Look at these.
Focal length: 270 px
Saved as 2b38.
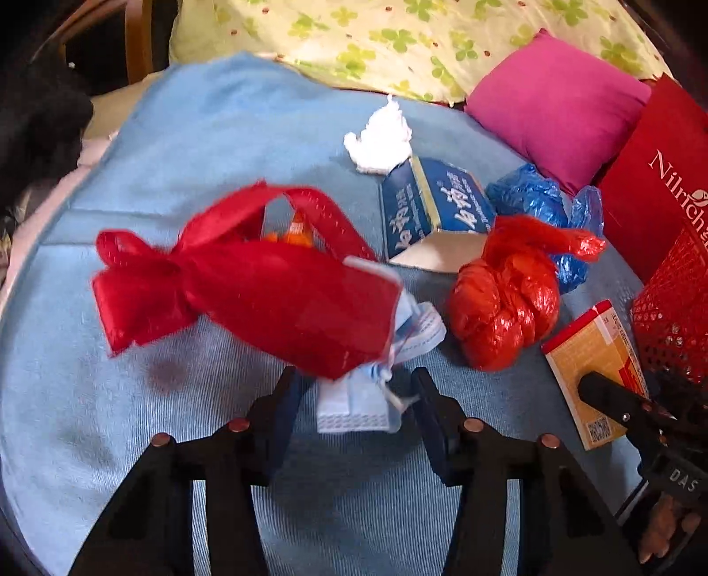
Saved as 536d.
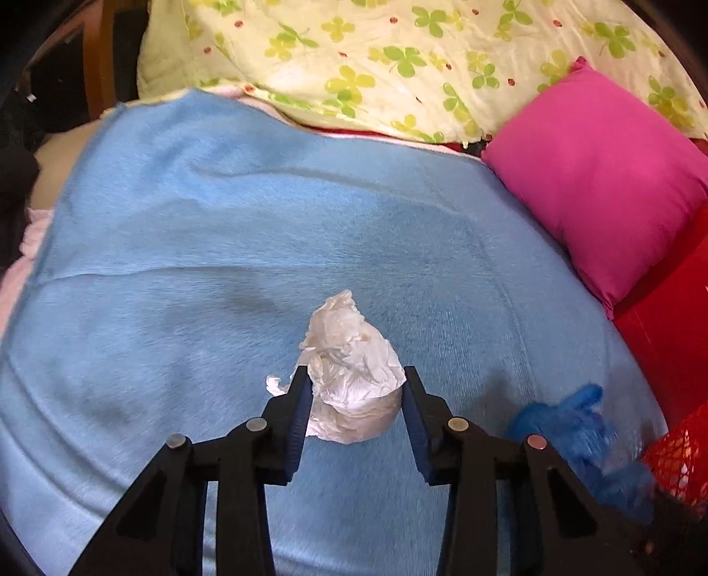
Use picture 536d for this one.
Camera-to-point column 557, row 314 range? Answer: 21.4cm.
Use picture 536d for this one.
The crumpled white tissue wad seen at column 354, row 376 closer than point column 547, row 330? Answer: Yes
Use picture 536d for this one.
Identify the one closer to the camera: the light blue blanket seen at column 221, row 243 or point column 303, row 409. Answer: Point column 303, row 409 is in front.
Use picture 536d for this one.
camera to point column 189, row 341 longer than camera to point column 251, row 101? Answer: No
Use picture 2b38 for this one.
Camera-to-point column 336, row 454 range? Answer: Roughly 10.5cm from the viewpoint.
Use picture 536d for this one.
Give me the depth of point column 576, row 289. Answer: Close to 25.0cm.
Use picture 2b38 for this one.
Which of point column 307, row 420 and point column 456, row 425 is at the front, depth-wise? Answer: It's point column 456, row 425.
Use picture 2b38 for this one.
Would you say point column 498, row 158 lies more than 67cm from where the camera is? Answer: No
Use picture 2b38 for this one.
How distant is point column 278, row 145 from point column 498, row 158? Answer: Around 29.8cm.
